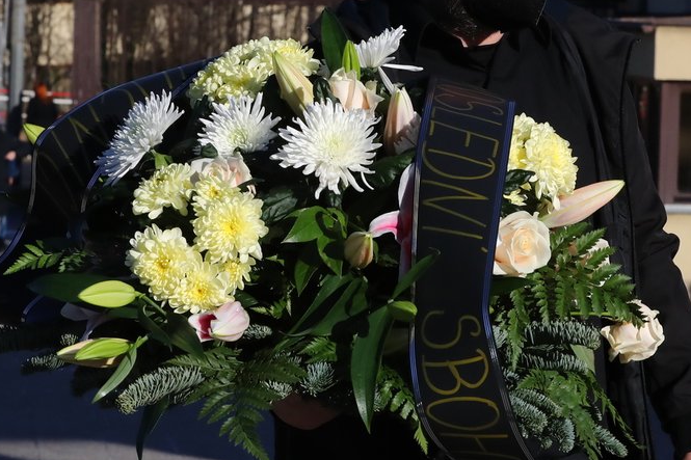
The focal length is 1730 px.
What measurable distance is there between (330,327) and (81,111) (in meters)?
0.77

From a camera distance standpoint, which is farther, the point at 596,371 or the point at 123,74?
the point at 123,74

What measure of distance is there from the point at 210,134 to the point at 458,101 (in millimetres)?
396

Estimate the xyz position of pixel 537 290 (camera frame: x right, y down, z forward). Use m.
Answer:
(0.30, 0.09, 2.67)

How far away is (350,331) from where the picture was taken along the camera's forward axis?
2613mm

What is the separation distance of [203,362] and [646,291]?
888 millimetres

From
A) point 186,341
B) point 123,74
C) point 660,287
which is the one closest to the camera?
point 186,341

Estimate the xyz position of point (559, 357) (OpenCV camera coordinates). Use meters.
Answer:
(0.33, 0.20, 2.67)

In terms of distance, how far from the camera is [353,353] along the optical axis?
8.27 feet

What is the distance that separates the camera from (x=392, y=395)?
261 centimetres

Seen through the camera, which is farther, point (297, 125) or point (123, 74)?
point (123, 74)

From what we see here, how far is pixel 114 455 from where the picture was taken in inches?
341

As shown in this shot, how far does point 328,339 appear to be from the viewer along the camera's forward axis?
2606 millimetres

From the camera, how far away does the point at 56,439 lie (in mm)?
8988

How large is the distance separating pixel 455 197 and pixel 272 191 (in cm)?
29

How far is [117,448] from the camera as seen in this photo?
8.85 metres

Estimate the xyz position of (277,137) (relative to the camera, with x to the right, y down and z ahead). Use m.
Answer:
(-0.11, -0.15, 2.75)

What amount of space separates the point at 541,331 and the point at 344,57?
0.56 meters

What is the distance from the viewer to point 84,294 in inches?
101

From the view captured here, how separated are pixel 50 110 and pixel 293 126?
1758 centimetres

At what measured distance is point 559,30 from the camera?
10.3 feet

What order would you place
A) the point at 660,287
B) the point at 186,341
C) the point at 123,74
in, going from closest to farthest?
the point at 186,341
the point at 660,287
the point at 123,74
